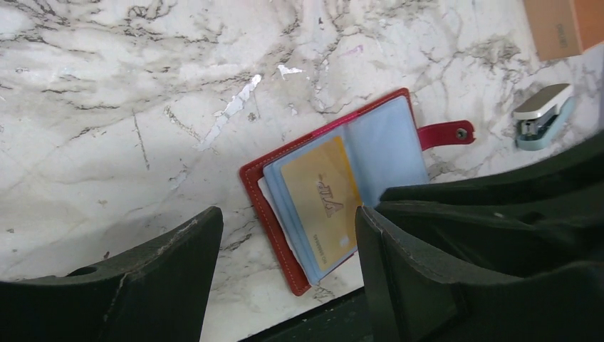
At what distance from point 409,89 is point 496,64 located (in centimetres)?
14.9

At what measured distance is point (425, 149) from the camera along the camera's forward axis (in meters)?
0.279

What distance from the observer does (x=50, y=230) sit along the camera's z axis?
14.5 centimetres

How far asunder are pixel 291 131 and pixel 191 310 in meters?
0.132

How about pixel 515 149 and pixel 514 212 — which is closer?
pixel 514 212

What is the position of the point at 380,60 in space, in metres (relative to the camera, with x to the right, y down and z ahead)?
(0.061, -0.091, 0.246)

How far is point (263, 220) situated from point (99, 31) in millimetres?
134

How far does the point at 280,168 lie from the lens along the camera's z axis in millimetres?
200

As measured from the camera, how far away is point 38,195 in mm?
141

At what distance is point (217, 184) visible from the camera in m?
0.186

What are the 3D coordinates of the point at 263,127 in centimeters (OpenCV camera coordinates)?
(-2.7, -3.0, 19.8)

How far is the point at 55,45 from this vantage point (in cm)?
13.9

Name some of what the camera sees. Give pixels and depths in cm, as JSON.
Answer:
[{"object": "card holder", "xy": [388, 149], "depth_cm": 24.6}, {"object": "gold credit card", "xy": [320, 196], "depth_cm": 21.7}, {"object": "small stapler", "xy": [541, 114], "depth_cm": 34.8}]

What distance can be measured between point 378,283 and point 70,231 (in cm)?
14.7

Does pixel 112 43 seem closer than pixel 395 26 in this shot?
Yes

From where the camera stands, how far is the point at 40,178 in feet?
0.463

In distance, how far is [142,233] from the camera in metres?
0.166

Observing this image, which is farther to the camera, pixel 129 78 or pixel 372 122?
pixel 372 122
